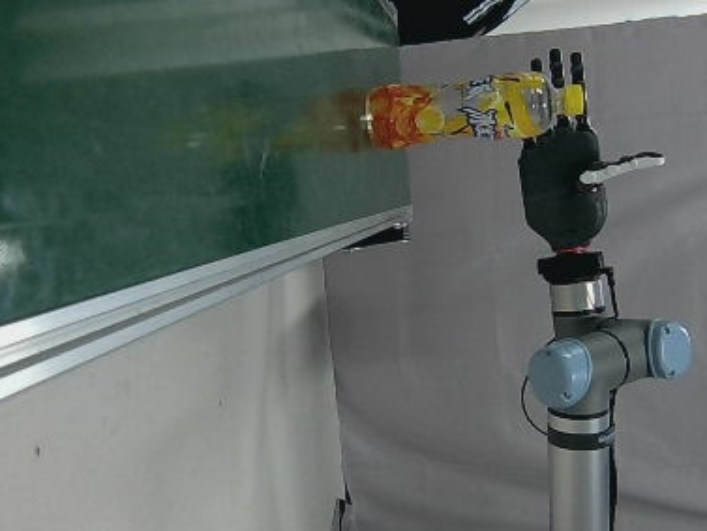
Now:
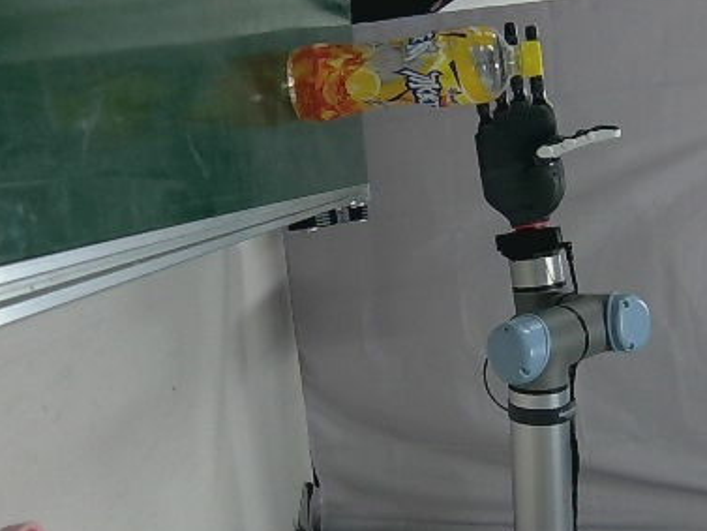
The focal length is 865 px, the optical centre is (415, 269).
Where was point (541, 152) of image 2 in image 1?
[584, 178]
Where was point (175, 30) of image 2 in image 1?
[255, 62]
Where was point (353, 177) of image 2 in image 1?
[398, 198]
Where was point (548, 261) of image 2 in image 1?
[589, 286]
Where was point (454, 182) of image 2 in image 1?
[494, 205]
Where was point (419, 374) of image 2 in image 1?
[453, 394]
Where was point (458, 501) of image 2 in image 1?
[489, 523]
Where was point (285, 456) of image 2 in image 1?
[320, 473]
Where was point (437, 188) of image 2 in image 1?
[477, 210]
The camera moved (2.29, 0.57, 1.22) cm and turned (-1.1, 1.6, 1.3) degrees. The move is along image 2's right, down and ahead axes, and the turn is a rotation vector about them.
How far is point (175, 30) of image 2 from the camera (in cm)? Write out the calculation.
In image 1: (255, 62)
Lens distortion: small
Corrected for the turn = (255, 62) rotated by (1.1, -1.6, -1.3) degrees = (224, 47)
Shift in x = 224 - 175 = 49 px
Pixels from centre = 224 - 415 = -191 px
Depth = (focal length × move right - pixels from centre × move ahead) / shift = (865 × 2.29 - (-191) × 1.22) / 49 = (1980.85 - (-233.02)) / 49 = 2213.87 / 49 = 45.2 cm
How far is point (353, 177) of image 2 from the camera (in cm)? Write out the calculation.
In image 1: (398, 198)
Lens distortion: small
Corrected for the turn = (398, 198) rotated by (1.1, -1.6, -1.3) degrees = (372, 182)
Shift in x = 372 - 353 = 19 px
Pixels from centre = 372 - 415 = -43 px
Depth = (focal length × move right - pixels from centre × move ahead) / shift = (865 × 2.29 - (-43) × 1.22) / 19 = (1980.85 - (-52.46)) / 19 = 2033.31 / 19 = 107.0 cm
